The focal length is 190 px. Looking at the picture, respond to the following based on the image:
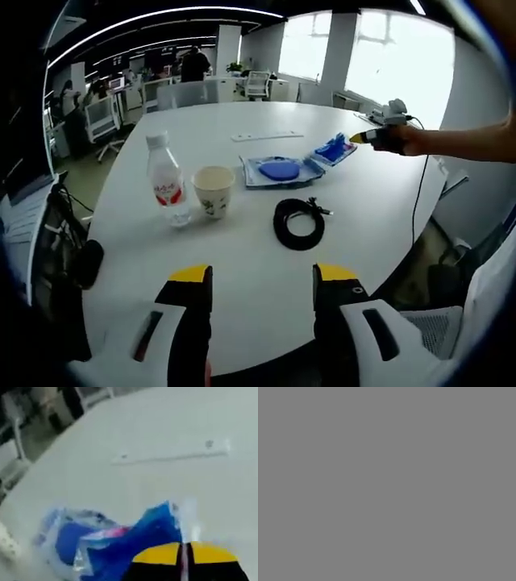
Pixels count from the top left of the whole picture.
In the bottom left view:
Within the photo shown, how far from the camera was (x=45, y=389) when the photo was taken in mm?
3708

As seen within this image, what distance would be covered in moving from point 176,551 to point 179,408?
52.9cm

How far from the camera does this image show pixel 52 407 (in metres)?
3.905

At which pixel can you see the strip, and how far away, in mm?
(171, 451), 384 mm

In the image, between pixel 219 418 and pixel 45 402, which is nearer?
pixel 219 418

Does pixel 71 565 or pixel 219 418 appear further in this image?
pixel 219 418

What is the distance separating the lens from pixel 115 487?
1.256ft

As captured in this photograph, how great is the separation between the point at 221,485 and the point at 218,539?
9.4 cm

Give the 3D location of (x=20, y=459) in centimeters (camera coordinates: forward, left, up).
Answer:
(165.0, 107.8, 18.3)

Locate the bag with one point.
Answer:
(106,538)

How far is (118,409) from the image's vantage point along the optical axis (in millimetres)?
792

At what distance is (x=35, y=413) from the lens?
3939 mm

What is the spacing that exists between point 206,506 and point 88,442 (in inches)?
19.15

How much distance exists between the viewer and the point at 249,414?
14.07 inches

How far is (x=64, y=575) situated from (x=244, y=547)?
0.828 ft

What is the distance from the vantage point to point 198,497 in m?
0.272

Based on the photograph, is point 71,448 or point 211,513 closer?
point 211,513

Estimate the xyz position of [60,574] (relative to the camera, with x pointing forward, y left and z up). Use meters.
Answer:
(0.266, 0.114, -0.141)

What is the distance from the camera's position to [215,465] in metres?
0.302
